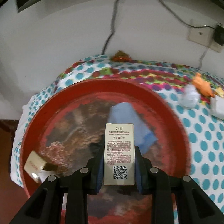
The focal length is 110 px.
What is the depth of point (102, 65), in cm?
29.8
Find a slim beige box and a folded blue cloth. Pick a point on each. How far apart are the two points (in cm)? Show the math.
Slim beige box: pixel (119, 153), depth ≈ 9.9 cm
Folded blue cloth: pixel (128, 118), depth ≈ 18.2 cm
Gap across the image ≈ 3.9 cm
Depth gap = 18.2 - 9.9 = 8.3 cm
Straight-line distance = sqrt(gap across the image^2 + depth gap^2) = sqrt(3.9^2 + 8.3^2) = 9.2 cm
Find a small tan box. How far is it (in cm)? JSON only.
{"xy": [34, 163], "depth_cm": 13.8}
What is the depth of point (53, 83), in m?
0.44
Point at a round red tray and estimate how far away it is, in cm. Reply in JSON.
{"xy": [37, 115], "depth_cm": 20.1}
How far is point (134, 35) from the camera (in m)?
0.27
